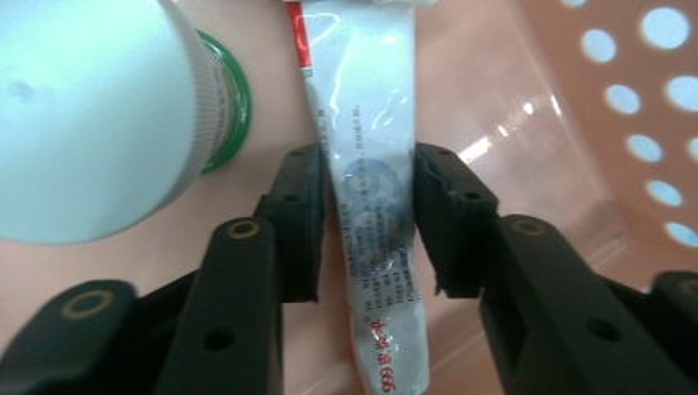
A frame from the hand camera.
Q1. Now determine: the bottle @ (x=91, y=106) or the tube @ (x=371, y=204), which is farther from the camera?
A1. tube

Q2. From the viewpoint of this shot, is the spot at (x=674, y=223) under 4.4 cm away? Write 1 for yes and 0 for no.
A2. 0

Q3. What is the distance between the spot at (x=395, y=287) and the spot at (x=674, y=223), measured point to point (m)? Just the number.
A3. 0.081

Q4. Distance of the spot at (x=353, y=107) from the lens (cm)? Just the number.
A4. 8.5

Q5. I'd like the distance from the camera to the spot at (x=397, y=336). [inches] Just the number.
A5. 4.0

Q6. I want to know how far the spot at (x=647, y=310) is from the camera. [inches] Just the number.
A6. 2.4

